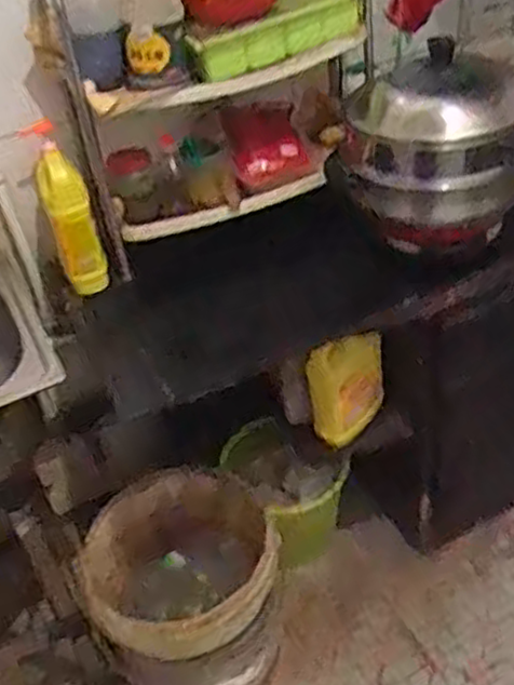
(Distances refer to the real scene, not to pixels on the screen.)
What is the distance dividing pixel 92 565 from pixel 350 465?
0.458m

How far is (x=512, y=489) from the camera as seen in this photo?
1511 mm

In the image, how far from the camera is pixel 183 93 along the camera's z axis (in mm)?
1025

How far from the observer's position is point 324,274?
1.318 m

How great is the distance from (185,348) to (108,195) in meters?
0.336

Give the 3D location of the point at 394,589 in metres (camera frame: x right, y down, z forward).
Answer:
(0.247, 0.439, 1.423)

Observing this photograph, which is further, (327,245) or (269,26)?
(327,245)

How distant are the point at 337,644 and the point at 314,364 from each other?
1.789 ft

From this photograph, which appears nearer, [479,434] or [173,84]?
[173,84]

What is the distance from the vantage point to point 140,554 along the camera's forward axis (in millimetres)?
1304

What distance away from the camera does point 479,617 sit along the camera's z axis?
53.58 inches

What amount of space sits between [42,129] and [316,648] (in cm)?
96.8

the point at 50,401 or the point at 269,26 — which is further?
the point at 50,401

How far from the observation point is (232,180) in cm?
115.1

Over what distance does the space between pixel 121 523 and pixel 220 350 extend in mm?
330

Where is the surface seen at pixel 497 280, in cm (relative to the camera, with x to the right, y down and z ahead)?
(35.7, -9.3, 114.7)

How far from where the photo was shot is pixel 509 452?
1.449 meters

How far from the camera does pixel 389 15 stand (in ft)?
4.275

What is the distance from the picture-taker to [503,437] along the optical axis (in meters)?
1.417

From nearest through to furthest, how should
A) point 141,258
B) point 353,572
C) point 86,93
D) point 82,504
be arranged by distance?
point 86,93, point 141,258, point 353,572, point 82,504

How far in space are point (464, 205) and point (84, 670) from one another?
1.007 metres

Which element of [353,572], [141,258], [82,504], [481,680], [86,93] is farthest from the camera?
[82,504]

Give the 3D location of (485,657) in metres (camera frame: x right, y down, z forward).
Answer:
(0.379, 0.519, 1.321)
